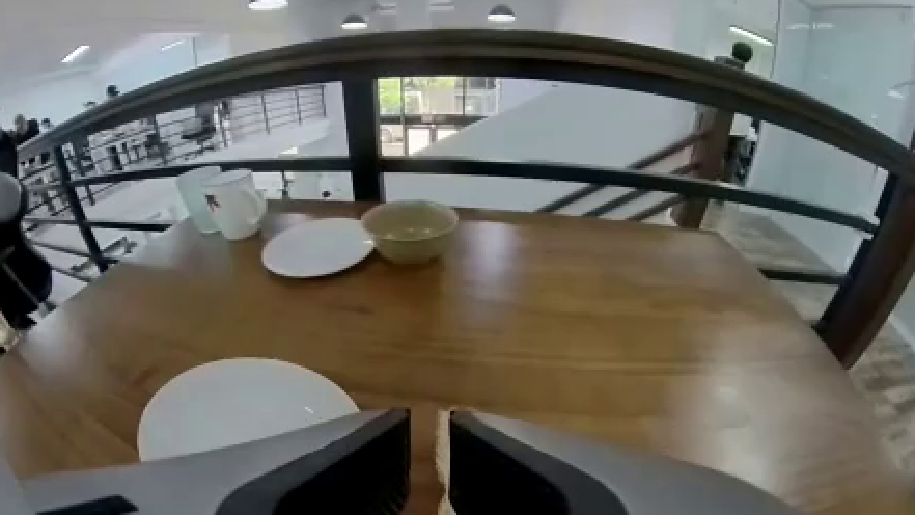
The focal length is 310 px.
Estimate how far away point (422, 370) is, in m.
0.248
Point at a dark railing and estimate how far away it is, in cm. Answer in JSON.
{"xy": [430, 52], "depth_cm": 46.5}
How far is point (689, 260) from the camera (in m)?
0.383
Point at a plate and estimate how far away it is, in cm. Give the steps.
Position in the image: (320, 248)
Opposite edges: (264, 262), (367, 236)
Apparent size = sqrt((367 - 264)^2 + (262 - 236)^2) = 106 px
Real size: about 13.9 cm
Distance from the camera = focal length * real size / apparent size = 310 * 13.9 / 106 = 40.7 cm
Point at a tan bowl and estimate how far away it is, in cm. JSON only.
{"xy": [411, 229], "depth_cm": 42.4}
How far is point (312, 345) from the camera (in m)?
0.268
